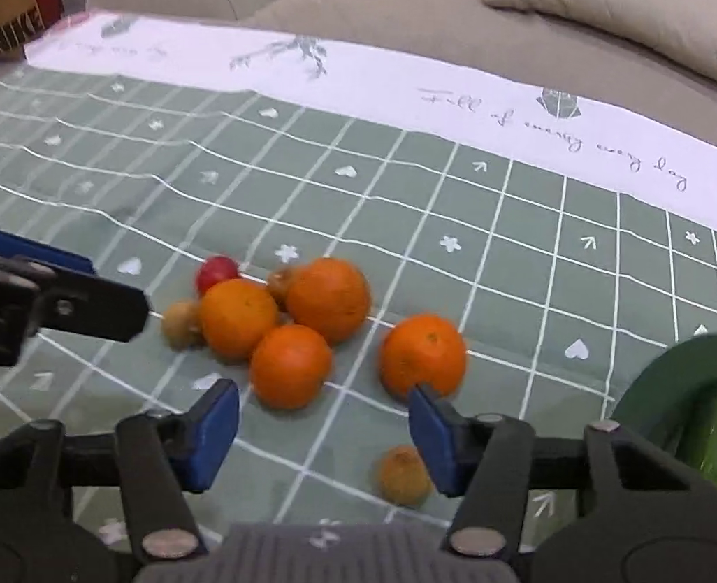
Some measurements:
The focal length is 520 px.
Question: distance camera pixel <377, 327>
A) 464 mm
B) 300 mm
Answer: B

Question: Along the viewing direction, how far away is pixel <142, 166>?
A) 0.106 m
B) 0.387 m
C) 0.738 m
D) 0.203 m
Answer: B

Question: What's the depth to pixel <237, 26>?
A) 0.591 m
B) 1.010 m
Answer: A

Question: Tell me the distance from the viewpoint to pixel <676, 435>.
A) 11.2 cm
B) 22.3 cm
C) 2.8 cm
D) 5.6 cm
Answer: B

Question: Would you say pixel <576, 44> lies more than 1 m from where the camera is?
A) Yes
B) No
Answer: B

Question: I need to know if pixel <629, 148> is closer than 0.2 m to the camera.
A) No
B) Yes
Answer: A

